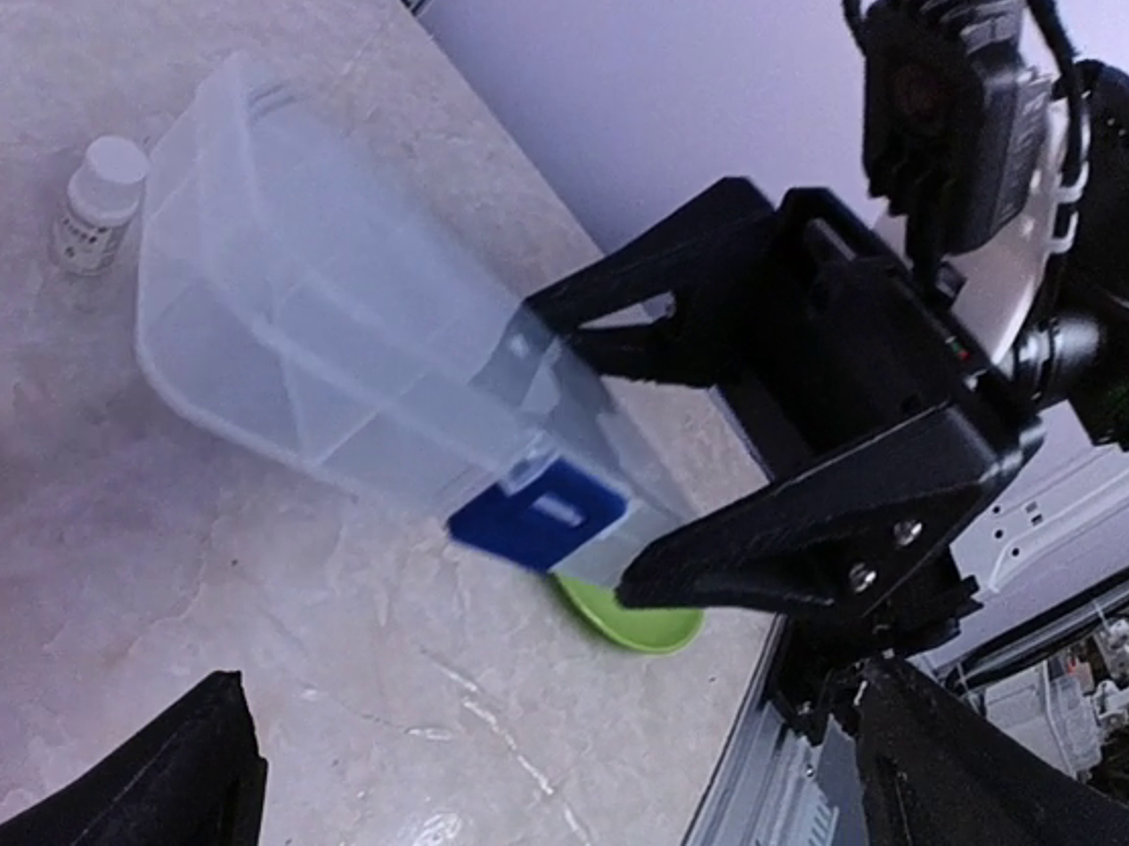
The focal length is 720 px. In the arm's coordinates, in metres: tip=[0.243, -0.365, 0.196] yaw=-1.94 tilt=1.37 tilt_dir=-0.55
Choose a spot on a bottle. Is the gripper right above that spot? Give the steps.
Bottle: pixel (104, 192)
Going straight down, the gripper lands at: (185, 822)
Gap right in the image ≈ -0.126 m
Gap up in the image ≈ 0.197 m
Image right, in the arm's axes = (cos(yaw), sin(yaw)) = (cos(-1.94), sin(-1.94)) = (-0.361, -0.933)
Image up, in the arm's axes = (-sin(yaw), cos(yaw)) = (0.933, -0.361)
Move = gap right × image right + gap up × image up = -0.126 × (-0.361, -0.933) + 0.197 × (0.933, -0.361) = (0.229, 0.046) m
Goal = tip + move = (0.243, -0.365) + (0.229, 0.046) = (0.472, -0.319) m
Distance to move = √(0.229² + 0.046²) = 0.234 m
Lined up (within 0.02 m)? 0.234 ≥ 0.02, so no
